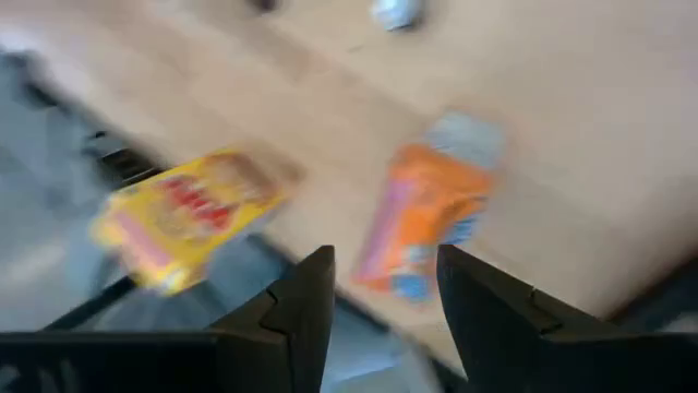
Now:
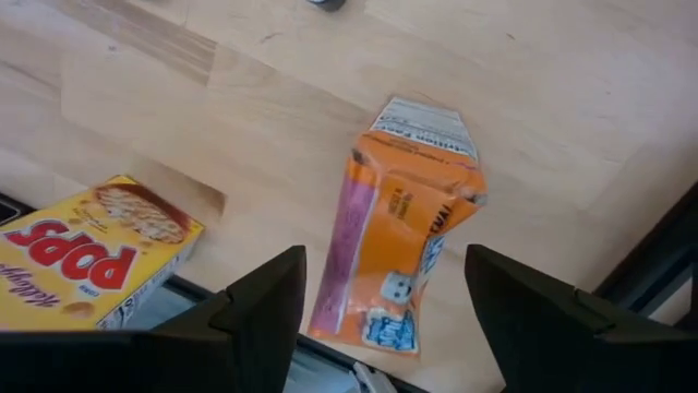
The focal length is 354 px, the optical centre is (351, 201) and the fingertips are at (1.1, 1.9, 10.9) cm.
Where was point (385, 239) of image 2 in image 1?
[410, 220]
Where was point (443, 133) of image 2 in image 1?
[476, 148]
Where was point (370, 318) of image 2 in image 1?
[397, 273]
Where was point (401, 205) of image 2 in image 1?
[426, 198]
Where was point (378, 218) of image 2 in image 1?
[407, 205]
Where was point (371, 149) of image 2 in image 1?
[412, 156]
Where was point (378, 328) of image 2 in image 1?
[401, 282]
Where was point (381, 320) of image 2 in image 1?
[404, 275]
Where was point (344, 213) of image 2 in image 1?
[384, 197]
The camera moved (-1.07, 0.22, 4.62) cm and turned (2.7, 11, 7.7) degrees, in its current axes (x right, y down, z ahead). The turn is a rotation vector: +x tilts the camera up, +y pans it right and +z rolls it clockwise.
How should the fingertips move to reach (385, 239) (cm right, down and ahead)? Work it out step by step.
Match in image 1: (410, 220)
Lens distortion: small
With the camera's turn undone = (410, 220) rotated by (-2.7, -11, -7.7) degrees = (345, 233)
Shift in x = 345 - 385 = -40 px
Pixels from centre = 345 - 351 = -6 px
Depth = (focal length × move right - pixels from centre × move ahead) / shift = (354 × (-1.07) - (-6) × 4.62) / (-40) = (-378.78 - (-27.72)) / (-40) = -351.06 / (-40) = 8.8 cm
Right of the camera = (x - centre x) × depth / focal length = (385 - 351) × 8.8 / 354 = 0.8 cm
Down from the camera = (y - centre y) × depth / focal length = (239 - 201) × 8.8 / 354 = 0.9 cm
From the fingertips = (right, down, depth) - fingertips = (0.8, 0.9, 8.8) - (1.1, 1.9, 10.9) = (-0.3, -1.0, -2.1) cm
Between the fingers? maybe
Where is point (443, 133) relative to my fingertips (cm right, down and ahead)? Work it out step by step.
Match in image 1: (476, 148)
Lens distortion: small
With the camera's turn undone = (476, 148) rotated by (-2.7, -11, -7.7) degrees = (397, 156)
Shift in x = 397 - 443 = -46 px
Pixels from centre = 397 - 351 = 46 px
Depth = (focal length × move right - pixels from centre × move ahead) / shift = (354 × (-1.07) - 46 × 4.62) / (-46) = (-378.78 - 212.52) / (-46) = -591.3 / (-46) = 12.9 cm
Right of the camera = (x - centre x) × depth / focal length = (443 - 351) × 12.9 / 354 = 3.4 cm
Down from the camera = (y - centre y) × depth / focal length = (133 - 201) × 12.9 / 354 = -2.5 cm
From the fingertips = (right, down, depth) - fingertips = (3.4, -2.5, 12.9) - (1.1, 1.9, 10.9) = (2.3, -4.4, 2.0) cm
Between the fingers? no
